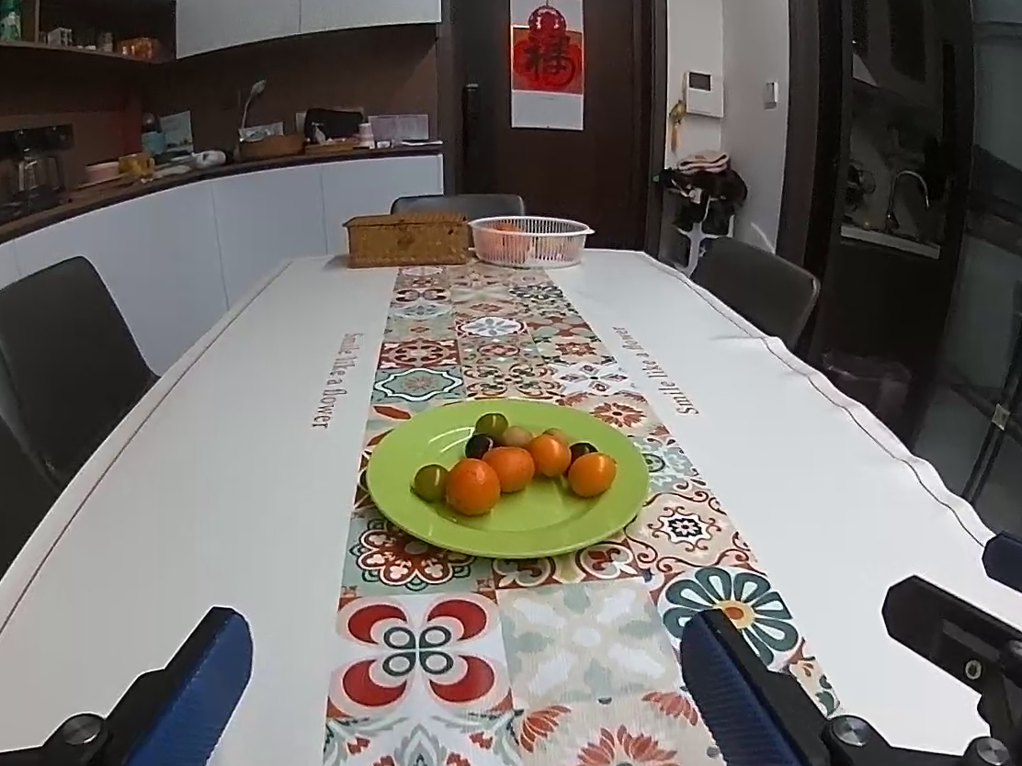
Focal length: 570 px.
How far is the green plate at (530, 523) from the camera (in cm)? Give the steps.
Real span: about 21.8 cm
Edge pixels: (366, 478), (647, 478)
Span in the image = 647 - 366 = 281 px
Distance from the camera = focal length * real span / span in the image = 570 * 21.8 / 281 = 44.2 cm
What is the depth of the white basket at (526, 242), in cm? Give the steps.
Real span: about 23.7 cm
Edge pixels: (473, 242), (584, 242)
Span in the image = 584 - 473 = 111 px
Distance from the camera = focal length * real span / span in the image = 570 * 23.7 / 111 = 121.7 cm
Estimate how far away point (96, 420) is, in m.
0.973
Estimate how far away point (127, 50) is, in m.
1.437
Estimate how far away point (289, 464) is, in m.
0.489
